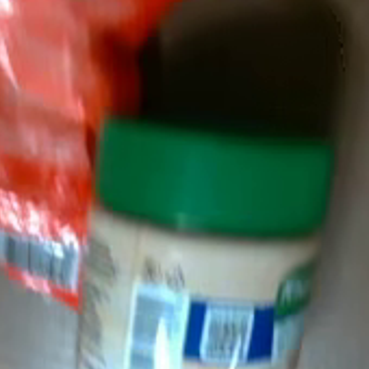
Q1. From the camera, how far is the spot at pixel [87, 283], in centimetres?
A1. Approximately 19.5cm.

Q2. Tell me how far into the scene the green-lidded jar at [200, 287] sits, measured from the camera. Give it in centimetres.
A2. Approximately 17.6cm.

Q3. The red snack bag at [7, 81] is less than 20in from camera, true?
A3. Yep.

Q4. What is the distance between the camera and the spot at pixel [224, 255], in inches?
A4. Approximately 7.0in.

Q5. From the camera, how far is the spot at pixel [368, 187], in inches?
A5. Approximately 9.1in.

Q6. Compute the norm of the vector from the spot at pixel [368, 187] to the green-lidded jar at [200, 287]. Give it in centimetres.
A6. Approximately 8.0cm.

